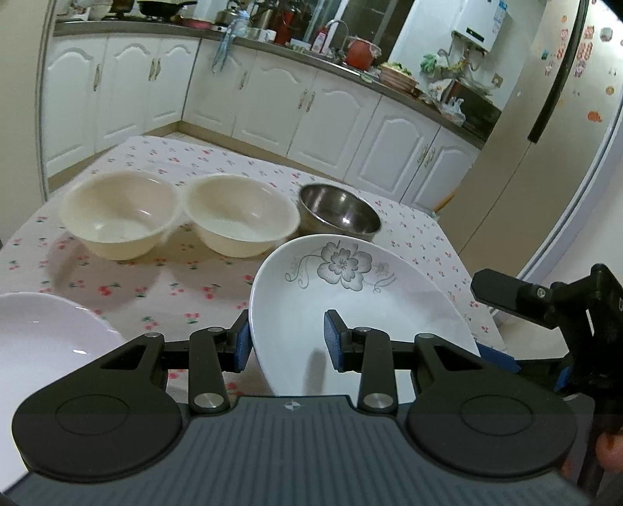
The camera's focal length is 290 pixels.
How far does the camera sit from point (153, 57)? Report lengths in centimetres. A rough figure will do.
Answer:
Its depth is about 96 cm.
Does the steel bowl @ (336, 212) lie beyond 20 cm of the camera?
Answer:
yes
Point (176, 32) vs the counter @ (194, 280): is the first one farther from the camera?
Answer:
yes
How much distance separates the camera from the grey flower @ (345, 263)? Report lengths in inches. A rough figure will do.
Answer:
The camera is 7 in from the grey flower @ (345, 263).
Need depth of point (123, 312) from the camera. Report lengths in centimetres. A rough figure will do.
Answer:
The camera is 16 cm from point (123, 312).
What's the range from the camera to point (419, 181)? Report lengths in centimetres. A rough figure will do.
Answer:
Close to 150 cm.
